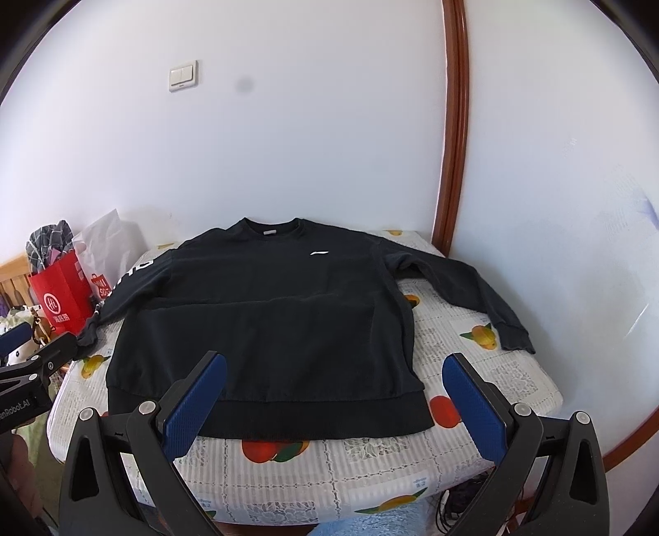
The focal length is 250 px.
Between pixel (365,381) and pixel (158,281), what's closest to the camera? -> pixel (365,381)
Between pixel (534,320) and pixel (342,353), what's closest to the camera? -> pixel (342,353)
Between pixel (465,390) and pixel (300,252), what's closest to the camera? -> pixel (465,390)
